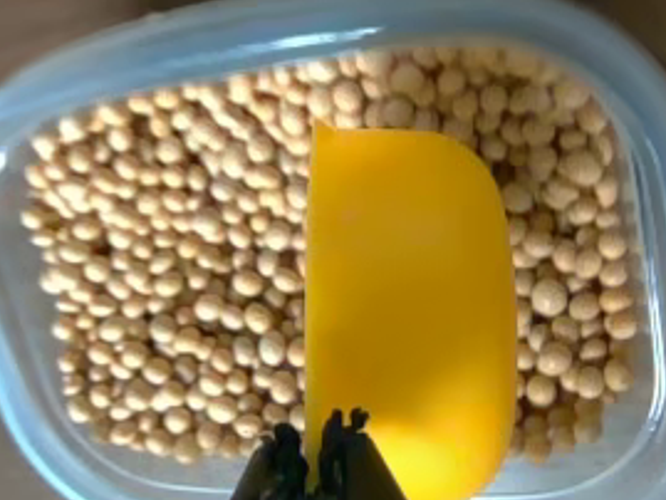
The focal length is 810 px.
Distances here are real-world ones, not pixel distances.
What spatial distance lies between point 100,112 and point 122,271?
0.040m

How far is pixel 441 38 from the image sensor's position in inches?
5.42

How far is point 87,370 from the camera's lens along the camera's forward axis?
20.5 cm

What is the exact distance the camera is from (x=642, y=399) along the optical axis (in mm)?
164

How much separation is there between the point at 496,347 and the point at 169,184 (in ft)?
0.324

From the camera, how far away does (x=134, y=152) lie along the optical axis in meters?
0.186

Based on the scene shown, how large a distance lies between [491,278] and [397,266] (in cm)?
1.5

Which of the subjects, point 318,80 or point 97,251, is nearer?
point 318,80

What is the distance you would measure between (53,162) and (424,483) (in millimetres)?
121

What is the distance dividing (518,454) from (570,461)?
12 mm

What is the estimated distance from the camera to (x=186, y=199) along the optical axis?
190 mm

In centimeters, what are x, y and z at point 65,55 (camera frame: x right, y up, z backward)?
(-5.5, 4.0, -16.1)

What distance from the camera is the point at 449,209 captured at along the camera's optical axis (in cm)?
11.8

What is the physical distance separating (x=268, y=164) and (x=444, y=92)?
0.044 metres

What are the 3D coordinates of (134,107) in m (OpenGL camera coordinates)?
(-0.046, 0.033, -0.183)

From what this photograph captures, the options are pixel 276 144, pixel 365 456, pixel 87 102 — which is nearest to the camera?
pixel 365 456

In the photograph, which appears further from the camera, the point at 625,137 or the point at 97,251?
the point at 97,251

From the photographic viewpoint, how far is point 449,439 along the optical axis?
11.2cm

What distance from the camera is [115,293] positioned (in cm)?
19.7

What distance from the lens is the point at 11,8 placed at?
23.7cm

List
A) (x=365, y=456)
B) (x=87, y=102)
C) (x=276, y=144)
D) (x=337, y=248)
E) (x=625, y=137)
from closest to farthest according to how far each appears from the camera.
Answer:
(x=365, y=456), (x=337, y=248), (x=625, y=137), (x=87, y=102), (x=276, y=144)

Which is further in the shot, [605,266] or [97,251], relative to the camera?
[97,251]

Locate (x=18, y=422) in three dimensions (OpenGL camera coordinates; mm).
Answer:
(-77, -42, -195)
